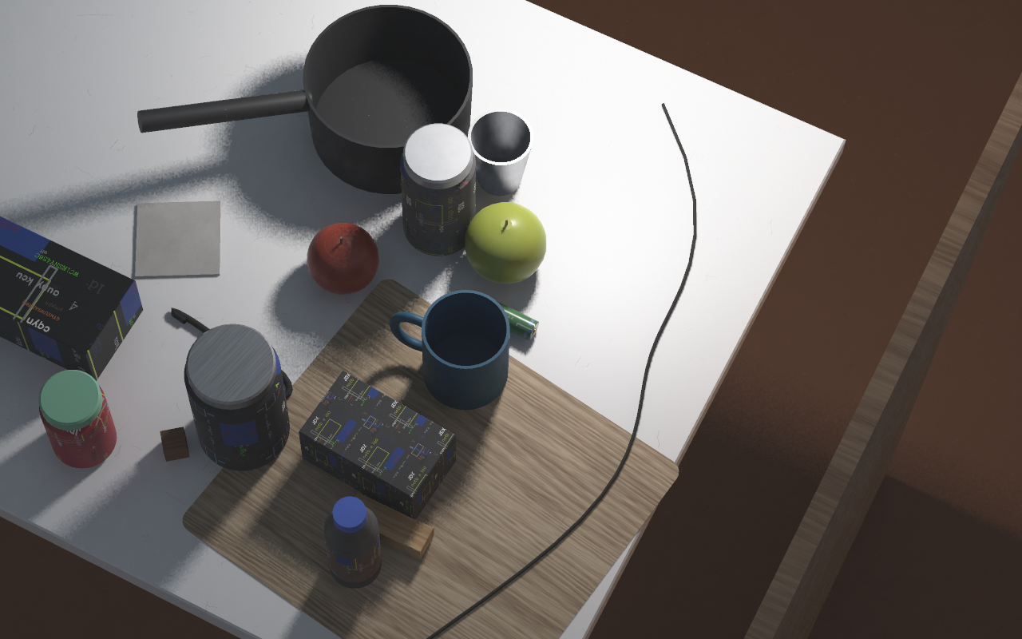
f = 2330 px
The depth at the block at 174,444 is 2.22 metres.
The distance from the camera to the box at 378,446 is 2.18 metres.
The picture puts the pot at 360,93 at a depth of 2.43 metres.
